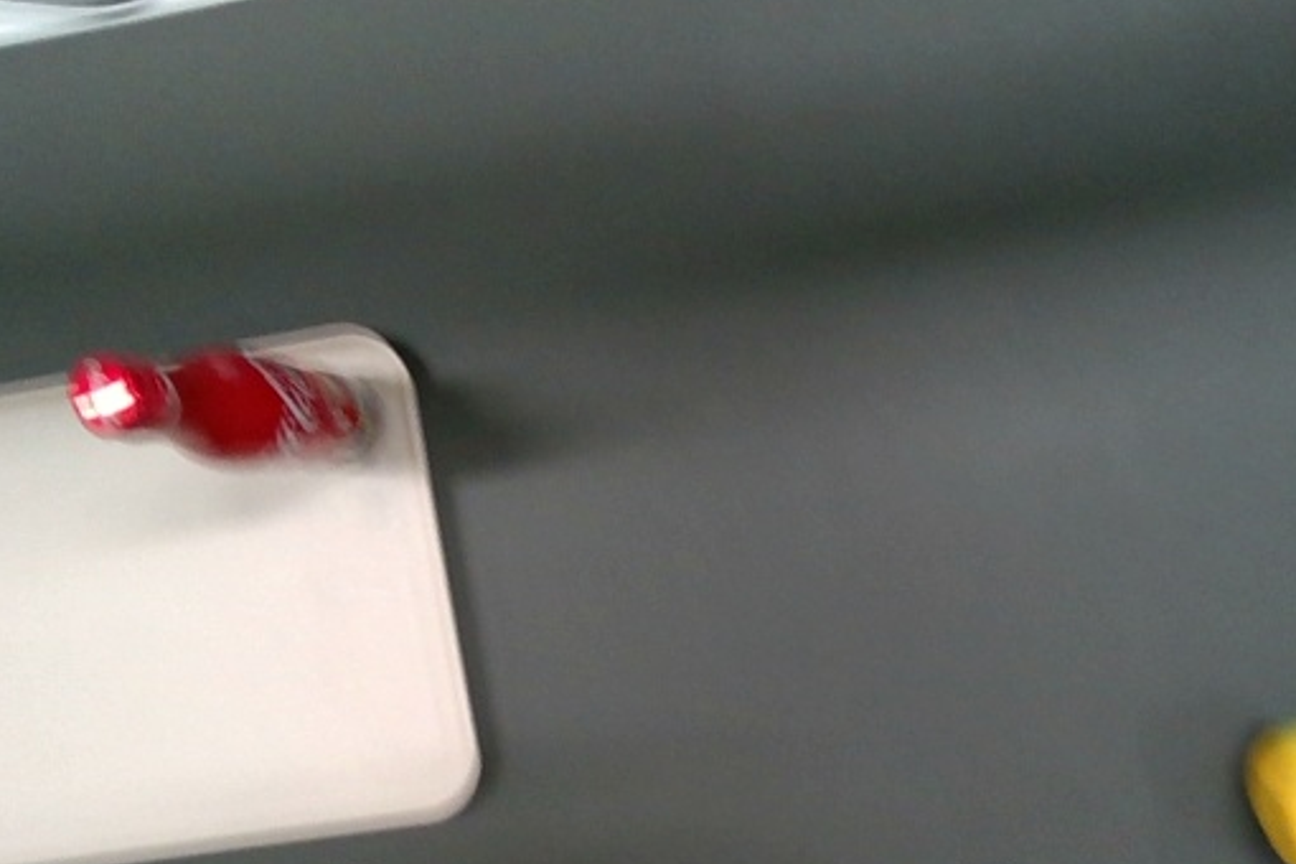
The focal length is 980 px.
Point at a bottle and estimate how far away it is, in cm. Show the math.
Position in the image: (229, 405)
Edges: (218, 346), (218, 458)
Span in pixels = 458 - 346 = 112 px
Physical span ≈ 4.7 cm
Depth = focal length × physical span / span in pixels = 980 × 4.7 / 112 = 41.1 cm
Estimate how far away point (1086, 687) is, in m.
0.53
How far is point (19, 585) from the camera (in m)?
0.55
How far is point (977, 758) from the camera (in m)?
0.53
